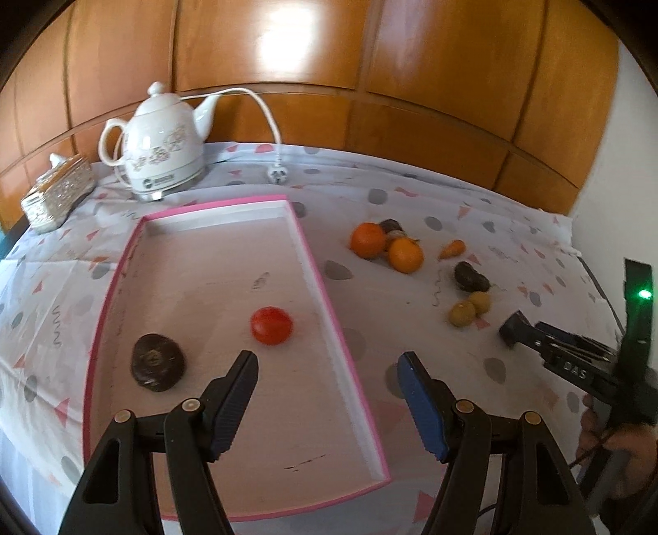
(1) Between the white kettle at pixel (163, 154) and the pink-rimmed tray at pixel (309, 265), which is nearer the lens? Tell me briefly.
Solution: That's the pink-rimmed tray.
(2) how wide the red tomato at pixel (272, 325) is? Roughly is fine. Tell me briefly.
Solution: About 0.03 meters, judging by the image.
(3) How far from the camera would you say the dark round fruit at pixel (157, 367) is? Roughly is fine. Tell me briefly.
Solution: Close to 0.13 meters.
